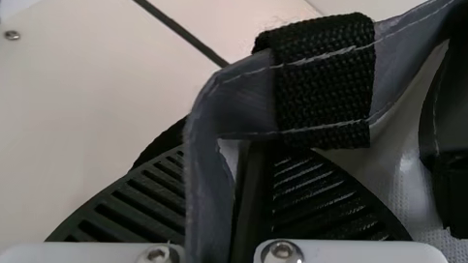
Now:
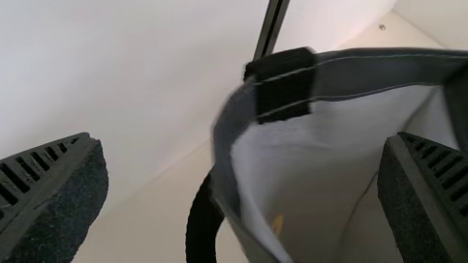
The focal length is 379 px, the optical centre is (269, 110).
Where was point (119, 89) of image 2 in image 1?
out of view
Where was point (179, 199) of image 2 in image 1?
out of view
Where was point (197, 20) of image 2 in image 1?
out of view
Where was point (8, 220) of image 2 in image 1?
on the gripper
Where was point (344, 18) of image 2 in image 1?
out of view
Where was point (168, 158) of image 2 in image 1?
out of view
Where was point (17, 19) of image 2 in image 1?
out of view
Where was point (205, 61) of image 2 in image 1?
out of view
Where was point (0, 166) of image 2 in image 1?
on the gripper
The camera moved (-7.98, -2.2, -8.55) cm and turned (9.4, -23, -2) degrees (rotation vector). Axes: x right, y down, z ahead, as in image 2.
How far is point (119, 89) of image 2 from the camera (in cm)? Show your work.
Same point in image 1: out of view, so can't triangulate
Depth: about 31.1 cm
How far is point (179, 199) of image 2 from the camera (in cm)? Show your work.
Same point in image 1: out of view, so can't triangulate
Depth: about 46.7 cm
